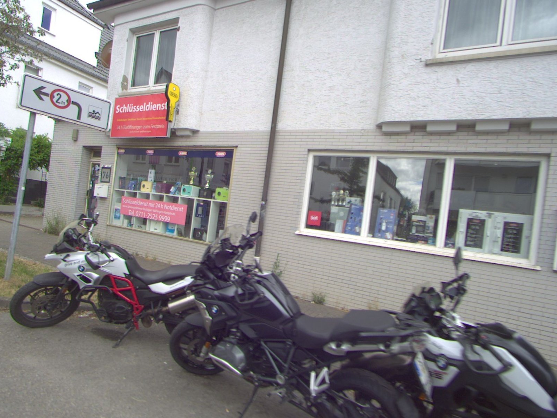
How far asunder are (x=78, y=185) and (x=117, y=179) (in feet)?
5.21

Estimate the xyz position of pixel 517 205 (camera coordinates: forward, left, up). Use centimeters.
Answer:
(799, -536, 7)

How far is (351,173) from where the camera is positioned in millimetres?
9767

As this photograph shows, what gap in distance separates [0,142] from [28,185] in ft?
10.5

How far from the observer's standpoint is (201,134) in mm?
7643

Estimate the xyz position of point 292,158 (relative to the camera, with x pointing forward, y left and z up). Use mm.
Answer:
(6568, -250, 920)

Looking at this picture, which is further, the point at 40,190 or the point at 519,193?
the point at 40,190

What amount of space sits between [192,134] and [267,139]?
1.99m

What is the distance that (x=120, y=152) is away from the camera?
29.2ft

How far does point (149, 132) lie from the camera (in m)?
8.01

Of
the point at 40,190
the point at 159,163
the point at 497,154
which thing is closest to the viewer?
the point at 497,154

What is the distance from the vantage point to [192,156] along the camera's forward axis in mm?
7735

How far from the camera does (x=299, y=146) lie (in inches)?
255

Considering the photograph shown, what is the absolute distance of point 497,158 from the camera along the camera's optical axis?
5189 millimetres

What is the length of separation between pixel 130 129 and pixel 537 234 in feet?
27.1

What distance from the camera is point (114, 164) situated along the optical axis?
8950 mm

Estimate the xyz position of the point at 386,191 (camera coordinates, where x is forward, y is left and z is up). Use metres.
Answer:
(9.25, -2.85, 0.44)

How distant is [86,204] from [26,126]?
901cm

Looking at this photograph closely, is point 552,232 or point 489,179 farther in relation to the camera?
point 489,179

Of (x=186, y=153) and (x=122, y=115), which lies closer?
(x=186, y=153)

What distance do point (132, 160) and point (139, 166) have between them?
29 centimetres

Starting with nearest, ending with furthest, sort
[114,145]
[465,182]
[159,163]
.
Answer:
[465,182] < [114,145] < [159,163]

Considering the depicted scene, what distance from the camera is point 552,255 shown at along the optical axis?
4.72 m
